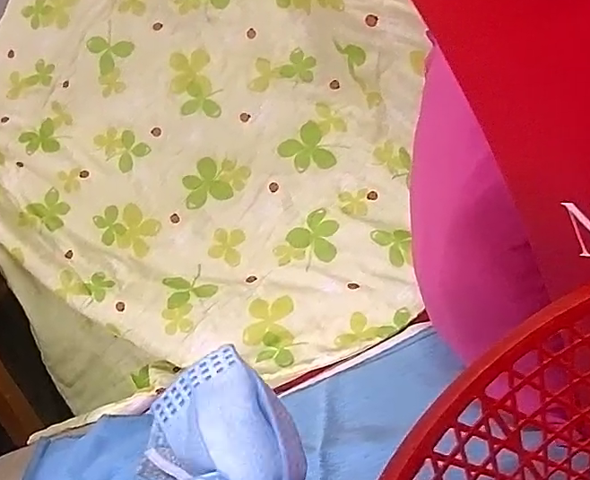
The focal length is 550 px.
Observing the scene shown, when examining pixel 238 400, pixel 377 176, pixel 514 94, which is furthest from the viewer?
pixel 377 176

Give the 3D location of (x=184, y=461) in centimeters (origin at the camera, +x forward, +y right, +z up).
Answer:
(11.1, -2.4, -4.8)

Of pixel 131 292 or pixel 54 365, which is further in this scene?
pixel 54 365

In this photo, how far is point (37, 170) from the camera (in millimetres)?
1100

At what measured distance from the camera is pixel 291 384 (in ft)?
2.653

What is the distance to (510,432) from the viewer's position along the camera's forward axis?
0.227 metres

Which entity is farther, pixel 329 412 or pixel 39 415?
pixel 39 415

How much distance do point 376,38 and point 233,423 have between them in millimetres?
741

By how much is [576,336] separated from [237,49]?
0.911 meters

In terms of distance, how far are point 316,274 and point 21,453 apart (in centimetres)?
65.9

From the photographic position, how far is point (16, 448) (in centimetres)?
103.9

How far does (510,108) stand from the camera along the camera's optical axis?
27.5 cm

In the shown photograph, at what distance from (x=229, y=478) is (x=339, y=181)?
0.896 metres

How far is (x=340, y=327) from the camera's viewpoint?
865 millimetres

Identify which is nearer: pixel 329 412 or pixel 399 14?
pixel 329 412

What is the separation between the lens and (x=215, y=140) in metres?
1.037

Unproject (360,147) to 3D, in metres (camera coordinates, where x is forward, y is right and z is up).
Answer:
(0.968, 0.116, 0.165)

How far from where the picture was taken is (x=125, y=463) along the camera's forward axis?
0.686 meters

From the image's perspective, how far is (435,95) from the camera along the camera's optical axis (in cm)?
55.9

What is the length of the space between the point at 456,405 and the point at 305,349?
65.5 centimetres

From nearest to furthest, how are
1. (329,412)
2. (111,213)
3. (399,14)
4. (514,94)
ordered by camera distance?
(514,94) → (329,412) → (399,14) → (111,213)

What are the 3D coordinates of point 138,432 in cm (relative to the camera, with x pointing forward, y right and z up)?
(72.8, -22.2, -27.0)

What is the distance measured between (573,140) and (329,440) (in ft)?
1.365
